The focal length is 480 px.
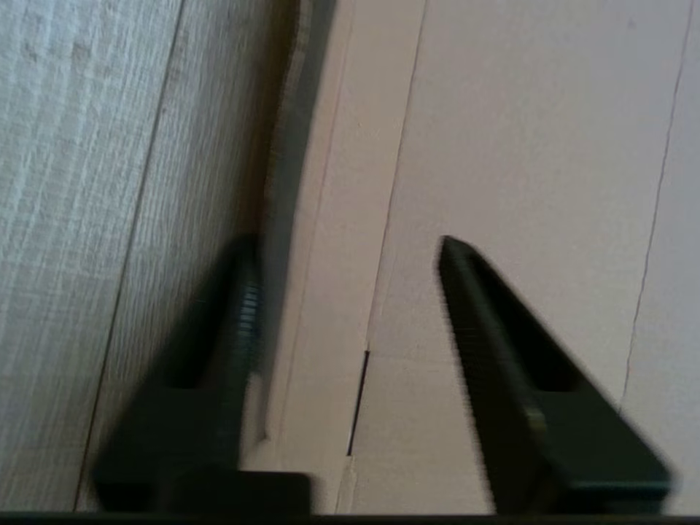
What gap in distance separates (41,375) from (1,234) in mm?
34

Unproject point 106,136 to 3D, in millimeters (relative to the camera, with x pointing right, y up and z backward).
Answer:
(-61, 32, -114)

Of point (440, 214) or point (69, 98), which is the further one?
point (440, 214)

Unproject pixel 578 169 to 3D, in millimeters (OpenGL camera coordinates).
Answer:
(102, 42, -222)

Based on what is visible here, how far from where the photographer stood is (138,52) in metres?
0.12

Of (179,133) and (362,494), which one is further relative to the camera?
(362,494)

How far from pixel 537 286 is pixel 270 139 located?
0.14 m

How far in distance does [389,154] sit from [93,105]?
0.11 metres

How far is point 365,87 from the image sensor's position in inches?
7.28

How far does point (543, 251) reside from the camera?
22.0 centimetres

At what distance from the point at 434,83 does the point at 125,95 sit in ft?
0.41

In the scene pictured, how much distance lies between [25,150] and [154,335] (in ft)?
0.18

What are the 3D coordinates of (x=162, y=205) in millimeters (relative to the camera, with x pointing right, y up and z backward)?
(-51, 15, -125)

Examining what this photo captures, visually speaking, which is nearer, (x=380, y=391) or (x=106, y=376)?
(x=106, y=376)

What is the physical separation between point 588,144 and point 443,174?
0.246 ft

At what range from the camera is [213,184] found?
5.29 inches

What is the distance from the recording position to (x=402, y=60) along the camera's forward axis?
0.621 feet

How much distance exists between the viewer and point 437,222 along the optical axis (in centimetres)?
20.2

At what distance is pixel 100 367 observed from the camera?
0.377 ft

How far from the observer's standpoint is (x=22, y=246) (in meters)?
0.10

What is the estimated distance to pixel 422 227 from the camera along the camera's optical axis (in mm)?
199
